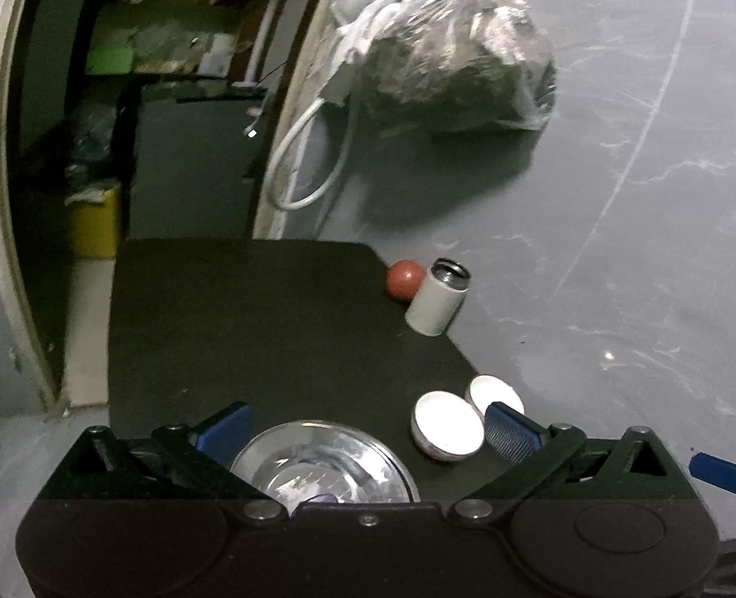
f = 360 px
Q: distance between the point at (243, 425) and the black table located at (268, 324)? Straight line: 34.1 cm.
Which is closer to where the photo was taken from, the black table located at (268, 324) or the point at (118, 372)? Closer: the point at (118, 372)
Compute the depth of the point at (219, 487) in camera coordinates. It's about 6.5 cm away.
Of the two, the point at (257, 60) and the point at (512, 552), which is closest to the camera? The point at (512, 552) is nearer.
Need depth of the point at (189, 472) from the camera. About 7.0 cm.
